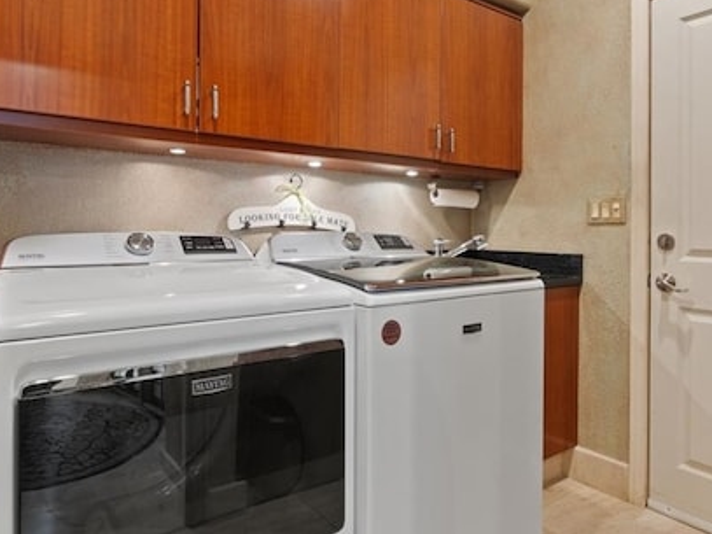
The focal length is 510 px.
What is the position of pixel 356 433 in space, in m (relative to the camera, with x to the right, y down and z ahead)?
(0.00, 0.40, 1.26)

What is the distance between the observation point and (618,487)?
214cm

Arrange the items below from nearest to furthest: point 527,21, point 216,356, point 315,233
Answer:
point 216,356, point 315,233, point 527,21

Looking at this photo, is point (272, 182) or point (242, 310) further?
point (272, 182)

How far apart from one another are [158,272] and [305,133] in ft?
2.22

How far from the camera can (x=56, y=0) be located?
50.8 inches

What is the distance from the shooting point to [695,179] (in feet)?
6.12

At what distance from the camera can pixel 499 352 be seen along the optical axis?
1.46m

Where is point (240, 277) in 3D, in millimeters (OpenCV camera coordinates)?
(-292, 25, 1309)

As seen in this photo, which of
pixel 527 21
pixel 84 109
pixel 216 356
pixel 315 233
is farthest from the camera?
pixel 527 21

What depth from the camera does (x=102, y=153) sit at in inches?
67.0

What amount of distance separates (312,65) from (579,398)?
1793 mm

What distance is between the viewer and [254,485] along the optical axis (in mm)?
1136

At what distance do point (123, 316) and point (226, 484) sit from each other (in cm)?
42

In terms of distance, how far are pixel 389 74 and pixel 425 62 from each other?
0.21 meters

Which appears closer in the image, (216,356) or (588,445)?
(216,356)

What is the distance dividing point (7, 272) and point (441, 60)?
169cm

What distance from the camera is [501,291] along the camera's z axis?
1463 mm

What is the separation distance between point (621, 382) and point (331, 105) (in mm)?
1618

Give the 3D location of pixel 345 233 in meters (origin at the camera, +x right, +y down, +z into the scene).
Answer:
(-0.04, -0.13, 2.01)

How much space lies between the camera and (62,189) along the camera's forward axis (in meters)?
1.63

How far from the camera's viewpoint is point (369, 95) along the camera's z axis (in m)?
1.87
